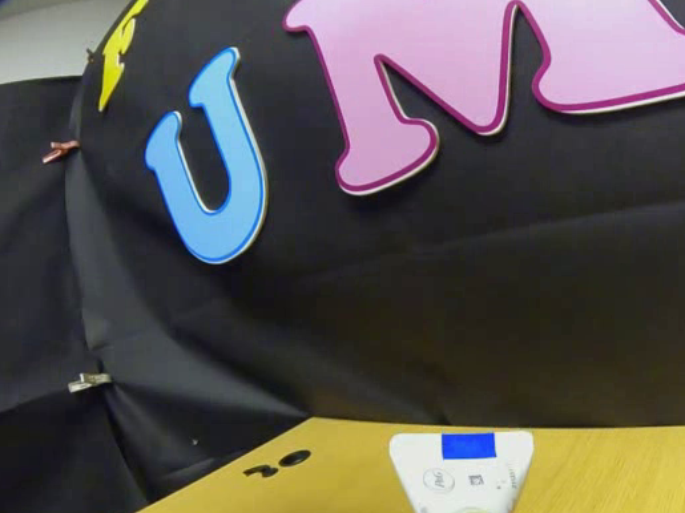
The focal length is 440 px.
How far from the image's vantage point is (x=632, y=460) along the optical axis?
260 mm

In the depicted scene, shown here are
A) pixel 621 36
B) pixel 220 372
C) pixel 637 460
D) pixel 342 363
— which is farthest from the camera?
pixel 220 372

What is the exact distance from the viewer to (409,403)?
0.50 meters

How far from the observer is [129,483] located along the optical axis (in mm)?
795

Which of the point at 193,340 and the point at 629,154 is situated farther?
the point at 193,340

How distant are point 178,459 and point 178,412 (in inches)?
5.61

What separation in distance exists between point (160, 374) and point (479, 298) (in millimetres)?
780

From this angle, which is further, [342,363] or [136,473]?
[136,473]

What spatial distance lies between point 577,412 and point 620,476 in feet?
0.33

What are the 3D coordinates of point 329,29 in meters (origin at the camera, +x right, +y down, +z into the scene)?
(-0.034, -0.265, 0.385)

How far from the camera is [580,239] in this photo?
28.9 cm

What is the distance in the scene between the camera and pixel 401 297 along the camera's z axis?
1.417 ft

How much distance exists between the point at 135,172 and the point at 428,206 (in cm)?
62.9

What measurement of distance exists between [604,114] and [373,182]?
21.3 cm

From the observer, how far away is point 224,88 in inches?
20.17

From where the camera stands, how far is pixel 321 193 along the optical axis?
45.1cm

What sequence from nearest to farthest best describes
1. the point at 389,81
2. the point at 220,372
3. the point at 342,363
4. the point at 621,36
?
the point at 621,36 < the point at 389,81 < the point at 342,363 < the point at 220,372

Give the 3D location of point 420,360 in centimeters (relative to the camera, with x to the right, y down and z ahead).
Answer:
(8.4, 12.9, 45.2)

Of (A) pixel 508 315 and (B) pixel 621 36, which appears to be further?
(A) pixel 508 315

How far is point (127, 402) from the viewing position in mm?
893

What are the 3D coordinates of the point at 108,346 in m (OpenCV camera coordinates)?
(-0.586, 0.199, 0.916)

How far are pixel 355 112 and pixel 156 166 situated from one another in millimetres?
443

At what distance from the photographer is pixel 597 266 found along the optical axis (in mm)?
285
